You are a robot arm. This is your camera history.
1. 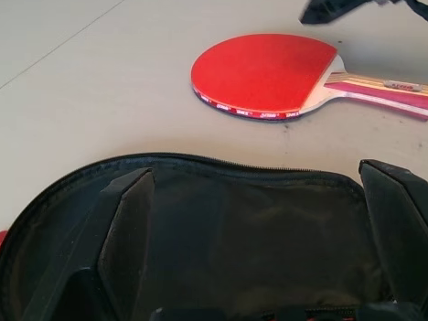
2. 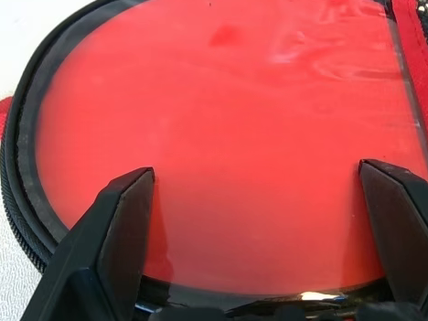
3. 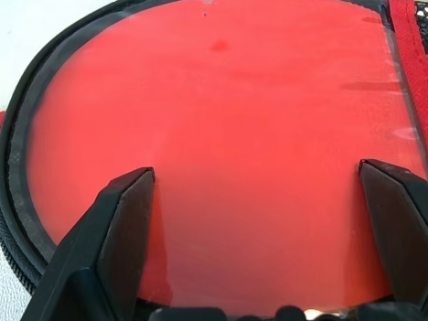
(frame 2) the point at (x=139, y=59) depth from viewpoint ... 166 millimeters
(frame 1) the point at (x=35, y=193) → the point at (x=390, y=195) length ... 283 millimeters
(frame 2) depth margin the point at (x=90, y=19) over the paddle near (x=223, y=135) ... 44 millimeters
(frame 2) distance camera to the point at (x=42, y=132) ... 146 millimeters
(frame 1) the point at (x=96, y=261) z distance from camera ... 79 millimeters
